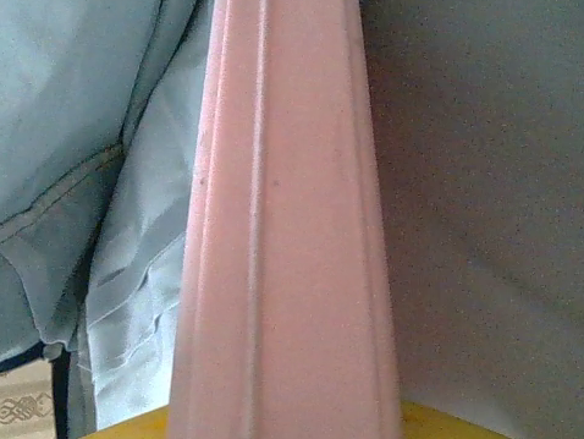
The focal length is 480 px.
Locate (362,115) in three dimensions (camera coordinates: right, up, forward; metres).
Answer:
(0.011, 0.016, 0.075)

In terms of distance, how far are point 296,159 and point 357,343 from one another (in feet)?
0.09

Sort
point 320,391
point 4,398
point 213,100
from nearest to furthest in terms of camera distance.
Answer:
1. point 320,391
2. point 213,100
3. point 4,398

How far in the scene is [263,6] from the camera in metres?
0.08

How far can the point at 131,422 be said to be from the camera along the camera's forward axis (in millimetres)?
77

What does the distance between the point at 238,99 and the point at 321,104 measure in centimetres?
1.3

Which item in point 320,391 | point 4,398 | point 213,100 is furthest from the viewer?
point 4,398

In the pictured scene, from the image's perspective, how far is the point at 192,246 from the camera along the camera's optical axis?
6.3 centimetres

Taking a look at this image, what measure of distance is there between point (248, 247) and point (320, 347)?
1.6 centimetres

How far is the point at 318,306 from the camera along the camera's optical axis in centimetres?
5.8

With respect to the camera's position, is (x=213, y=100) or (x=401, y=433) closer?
(x=401, y=433)

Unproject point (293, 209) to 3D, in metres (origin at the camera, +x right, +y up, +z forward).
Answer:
(0.000, 0.001, 0.064)

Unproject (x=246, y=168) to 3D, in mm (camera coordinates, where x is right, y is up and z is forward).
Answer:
(-7, 7, 68)

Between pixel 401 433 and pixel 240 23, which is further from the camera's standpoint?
pixel 240 23

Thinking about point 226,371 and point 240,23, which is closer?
point 226,371

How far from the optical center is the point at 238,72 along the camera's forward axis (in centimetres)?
7.7

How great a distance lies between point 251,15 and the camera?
0.08 meters

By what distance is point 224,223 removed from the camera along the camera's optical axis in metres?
0.06

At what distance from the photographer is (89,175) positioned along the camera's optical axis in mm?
232

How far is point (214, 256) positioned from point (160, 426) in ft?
0.11

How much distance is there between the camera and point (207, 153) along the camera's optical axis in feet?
0.23

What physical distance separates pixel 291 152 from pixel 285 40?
0.076 ft
